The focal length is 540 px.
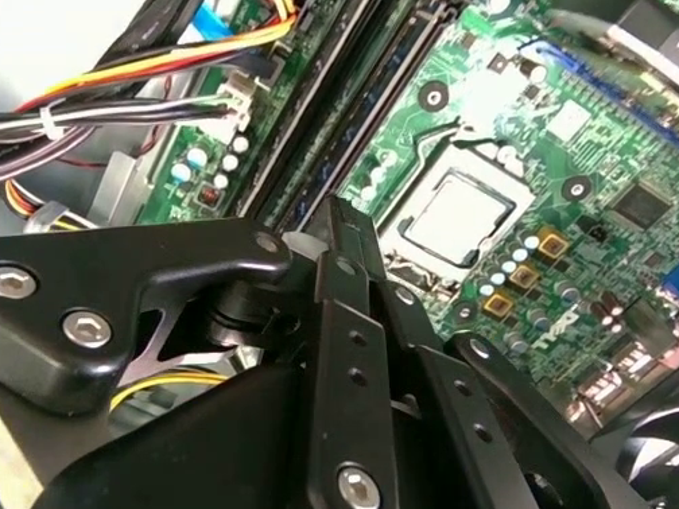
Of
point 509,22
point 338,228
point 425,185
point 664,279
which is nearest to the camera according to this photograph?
point 338,228

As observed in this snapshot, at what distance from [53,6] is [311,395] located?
0.21 metres

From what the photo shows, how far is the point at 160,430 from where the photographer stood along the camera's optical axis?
6.7 centimetres

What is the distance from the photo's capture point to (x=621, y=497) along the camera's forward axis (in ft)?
0.31

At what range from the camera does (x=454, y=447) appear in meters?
0.08

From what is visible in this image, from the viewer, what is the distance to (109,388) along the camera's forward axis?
0.07 meters

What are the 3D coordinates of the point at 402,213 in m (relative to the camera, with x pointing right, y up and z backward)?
(0.026, 0.017, -0.230)

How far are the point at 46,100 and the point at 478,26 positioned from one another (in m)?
0.15

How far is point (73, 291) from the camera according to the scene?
0.08 meters

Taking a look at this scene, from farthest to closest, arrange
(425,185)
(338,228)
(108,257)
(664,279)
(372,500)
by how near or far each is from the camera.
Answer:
1. (664,279)
2. (425,185)
3. (338,228)
4. (108,257)
5. (372,500)

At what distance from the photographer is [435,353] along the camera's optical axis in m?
0.10

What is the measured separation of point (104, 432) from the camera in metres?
0.07

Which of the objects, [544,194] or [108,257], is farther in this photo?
[544,194]

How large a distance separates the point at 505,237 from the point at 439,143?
0.181ft

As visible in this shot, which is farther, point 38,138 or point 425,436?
point 38,138

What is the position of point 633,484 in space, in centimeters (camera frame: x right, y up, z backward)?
(12.2, -9.6, -22.7)

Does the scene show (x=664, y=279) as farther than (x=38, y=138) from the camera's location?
Yes

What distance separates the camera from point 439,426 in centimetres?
8.7

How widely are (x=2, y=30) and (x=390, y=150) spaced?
0.543 feet

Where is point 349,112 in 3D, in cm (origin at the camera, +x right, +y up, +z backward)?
(0.4, 5.4, -20.6)

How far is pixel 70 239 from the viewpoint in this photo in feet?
0.28

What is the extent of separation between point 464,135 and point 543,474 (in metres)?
0.15

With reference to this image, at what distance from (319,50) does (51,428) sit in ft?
0.54
